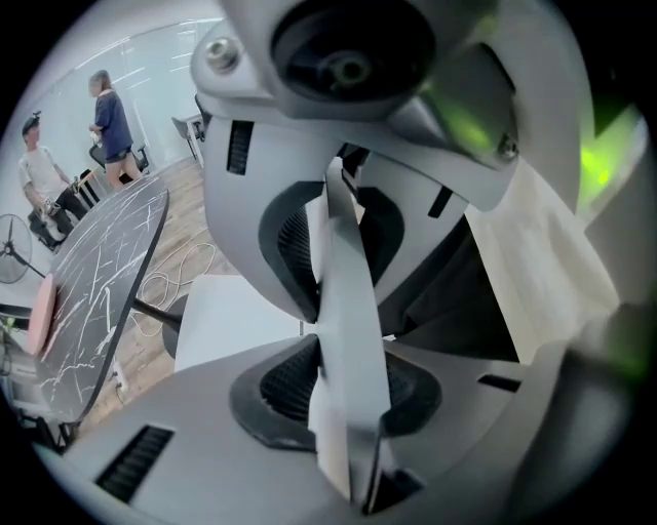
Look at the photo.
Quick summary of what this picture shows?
A fisheye close-up of a gripper in a bright room, with people near a table in the background.
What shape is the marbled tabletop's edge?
It's curved, with a rounded outline.
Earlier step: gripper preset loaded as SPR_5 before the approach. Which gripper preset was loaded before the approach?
The preset loaded was SPR_5.
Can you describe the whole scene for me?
A grey gripper with black ribbed pads fills most of the fisheye view, with a flat pale strip running between its jaws. On the left there's a dark table with white marbling, a fan and two people, one seated and one standing. The room has a wood-look floor with a white cable lying on it, and a green glow shows on the right.
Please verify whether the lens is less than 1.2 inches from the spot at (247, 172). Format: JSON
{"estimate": false}
